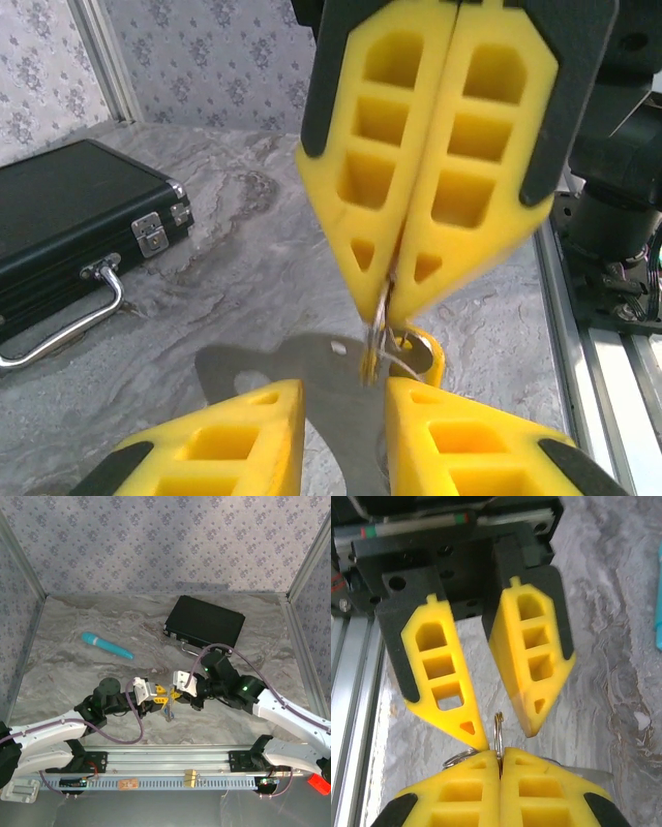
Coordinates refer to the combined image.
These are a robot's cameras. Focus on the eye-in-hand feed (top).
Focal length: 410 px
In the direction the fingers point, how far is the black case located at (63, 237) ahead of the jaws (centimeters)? 22.9
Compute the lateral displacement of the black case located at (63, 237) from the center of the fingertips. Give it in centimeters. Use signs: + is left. +22.7
